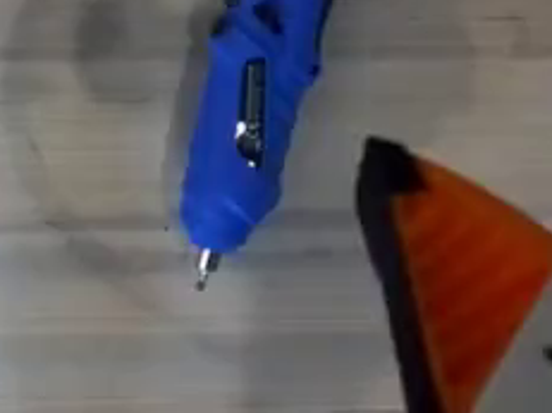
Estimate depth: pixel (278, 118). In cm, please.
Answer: Pixel (278, 118) sits 40.2cm from the camera.
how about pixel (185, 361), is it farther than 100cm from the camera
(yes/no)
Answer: no
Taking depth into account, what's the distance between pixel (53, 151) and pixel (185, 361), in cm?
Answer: The direct distance between pixel (53, 151) and pixel (185, 361) works out to 13.3cm.
